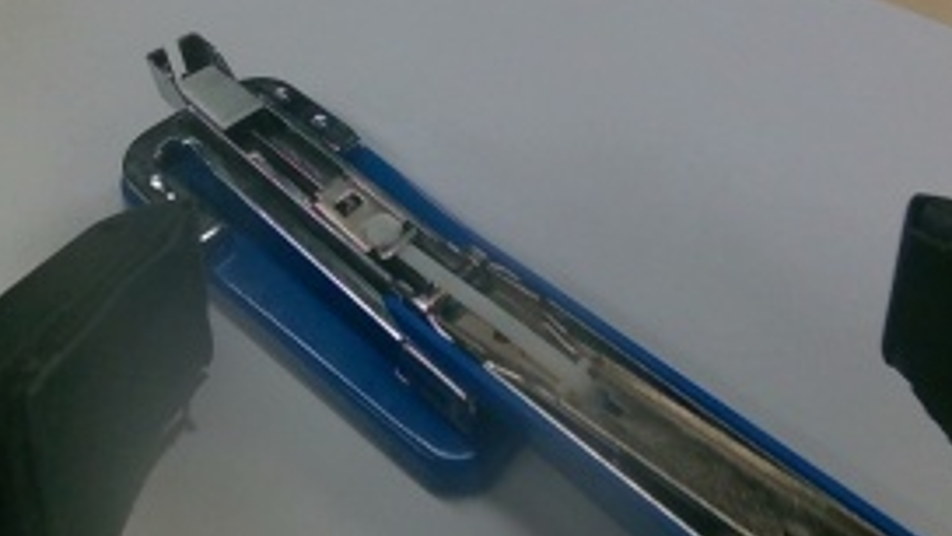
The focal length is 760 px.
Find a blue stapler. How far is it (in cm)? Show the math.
Position in the image: (467, 362)
Endpoints: (451, 491), (582, 309)
Size in pixels = √((582 - 451)² + (491 - 309)²) = 224 px
Physical size ≈ 4.6 cm
Depth = focal length × physical size / size in pixels = 760 × 4.6 / 224 = 15.6 cm
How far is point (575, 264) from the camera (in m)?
0.195
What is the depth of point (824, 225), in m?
0.201
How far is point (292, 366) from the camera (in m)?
0.177
